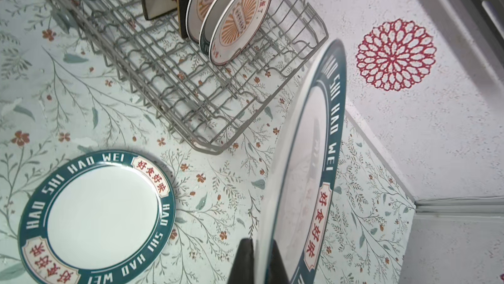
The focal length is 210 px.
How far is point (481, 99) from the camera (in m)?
0.464
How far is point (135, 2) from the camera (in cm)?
42.4
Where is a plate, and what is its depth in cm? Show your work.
Location: (99, 214)
Edges: (50, 174), (142, 271)
Size in pixels = sqrt((142 - 50)^2 + (271 - 174)^2) = 134 px
Physical size ≈ 17.7 cm
Depth = focal length * physical size / size in pixels = 210 * 17.7 / 134 = 27.7 cm
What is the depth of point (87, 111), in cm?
34.0
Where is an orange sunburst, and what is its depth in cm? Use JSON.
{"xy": [239, 20], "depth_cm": 38.5}
